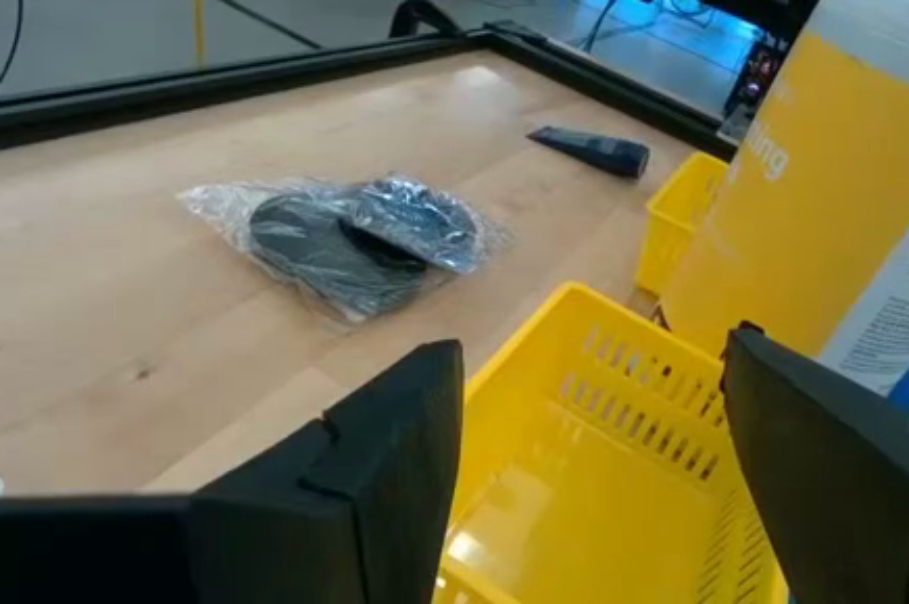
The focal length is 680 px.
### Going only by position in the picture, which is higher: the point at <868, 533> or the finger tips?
The finger tips

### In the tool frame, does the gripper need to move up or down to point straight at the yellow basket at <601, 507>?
Down

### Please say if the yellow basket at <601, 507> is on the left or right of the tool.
Right

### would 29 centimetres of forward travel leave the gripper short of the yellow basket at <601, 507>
No

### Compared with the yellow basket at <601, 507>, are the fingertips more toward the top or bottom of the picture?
Top

